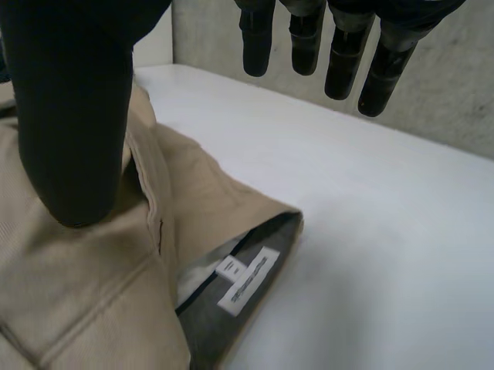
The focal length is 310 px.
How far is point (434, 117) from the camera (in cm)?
54.9
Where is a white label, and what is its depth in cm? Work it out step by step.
Location: (242, 289)
Edges: (242, 273), (258, 286)
Span in the image = √((258 − 242)² + (286 − 273)²) = 21 px
True span ≈ 1.6 cm
Distance = focal length × true span / span in the image = 310 × 1.6 / 21 = 23.6 cm
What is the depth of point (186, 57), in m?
0.900
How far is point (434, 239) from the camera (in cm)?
31.1
